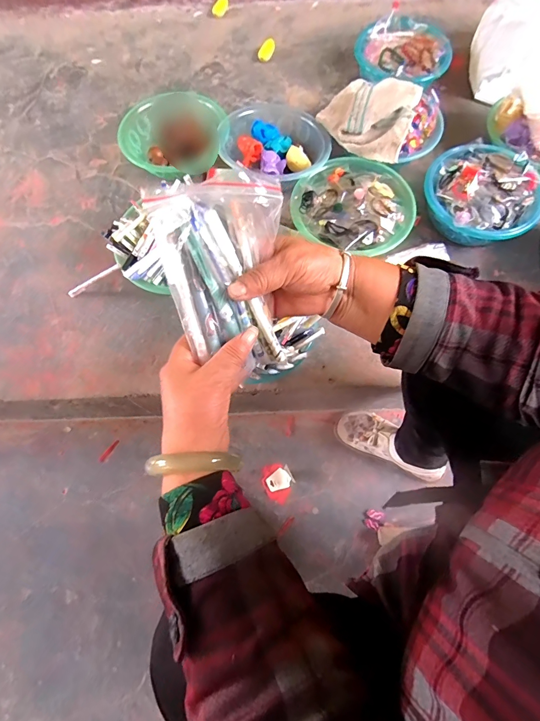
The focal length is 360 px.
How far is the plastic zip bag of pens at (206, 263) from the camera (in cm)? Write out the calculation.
Opposite edges: (205, 181), (205, 362)
True span: about 14.8 cm
Span in the image = 362 - 181 = 181 px
Depth = focal length * true span / span in the image = 360 * 14.8 / 181 = 29.4 cm
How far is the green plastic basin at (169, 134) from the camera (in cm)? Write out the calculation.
Opposite edges: (117, 135), (218, 135)
True span: about 22.9 cm
Span in the image = 218 - 117 = 101 px
Depth = focal length * true span / span in the image = 360 * 22.9 / 101 = 81.6 cm
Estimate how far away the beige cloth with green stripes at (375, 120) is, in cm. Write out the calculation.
Opposite edges: (317, 113), (403, 144)
True span: about 19.1 cm
Span in the image = sqrt((403 - 317)^2 + (144 - 113)^2) = 91 px
Depth = focal length * true span / span in the image = 360 * 19.1 / 91 = 75.6 cm
